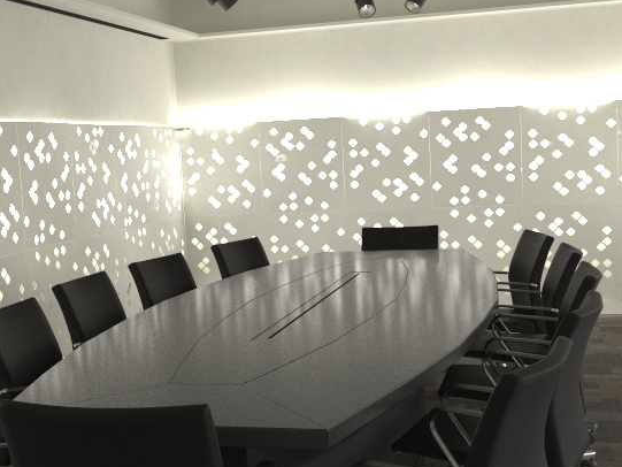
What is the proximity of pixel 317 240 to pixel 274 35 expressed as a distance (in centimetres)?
150

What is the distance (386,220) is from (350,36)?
1310mm

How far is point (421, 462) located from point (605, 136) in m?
3.72

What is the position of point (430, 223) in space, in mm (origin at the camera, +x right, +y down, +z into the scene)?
(808, -65, 7012)

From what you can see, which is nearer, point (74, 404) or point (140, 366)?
point (74, 404)

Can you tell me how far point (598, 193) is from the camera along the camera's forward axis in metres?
6.75

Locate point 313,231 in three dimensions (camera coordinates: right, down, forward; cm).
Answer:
(1, -1, 721)

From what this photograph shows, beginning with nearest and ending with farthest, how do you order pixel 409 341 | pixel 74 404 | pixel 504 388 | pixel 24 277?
1. pixel 504 388
2. pixel 74 404
3. pixel 409 341
4. pixel 24 277

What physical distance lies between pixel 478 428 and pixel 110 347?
1287 mm

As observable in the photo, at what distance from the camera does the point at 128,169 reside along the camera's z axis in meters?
6.40

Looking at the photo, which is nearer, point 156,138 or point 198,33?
point 156,138

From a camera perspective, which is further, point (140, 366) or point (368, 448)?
point (368, 448)

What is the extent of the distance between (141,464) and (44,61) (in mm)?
4068

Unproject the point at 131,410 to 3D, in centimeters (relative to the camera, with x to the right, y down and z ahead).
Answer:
(-32, 31, 178)

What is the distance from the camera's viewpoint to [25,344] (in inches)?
124

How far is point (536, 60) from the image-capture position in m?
6.91

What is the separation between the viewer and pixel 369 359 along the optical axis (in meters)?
2.59

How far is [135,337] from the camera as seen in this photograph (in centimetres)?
303

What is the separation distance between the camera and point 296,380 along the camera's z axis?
238cm

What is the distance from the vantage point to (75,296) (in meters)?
3.71

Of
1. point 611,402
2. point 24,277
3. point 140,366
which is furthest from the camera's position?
point 24,277

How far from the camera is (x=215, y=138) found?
24.4 ft

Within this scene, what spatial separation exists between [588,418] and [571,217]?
2.60m
